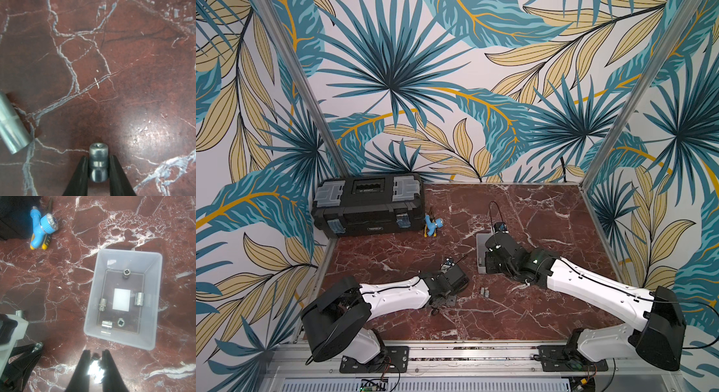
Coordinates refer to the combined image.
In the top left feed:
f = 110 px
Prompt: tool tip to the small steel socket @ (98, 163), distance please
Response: ~0.9 centimeters

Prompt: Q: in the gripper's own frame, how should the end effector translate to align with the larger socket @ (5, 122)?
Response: left: 7.3 centimeters, up: 3.3 centimeters

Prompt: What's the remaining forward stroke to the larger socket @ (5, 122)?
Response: ~0.7 centimeters

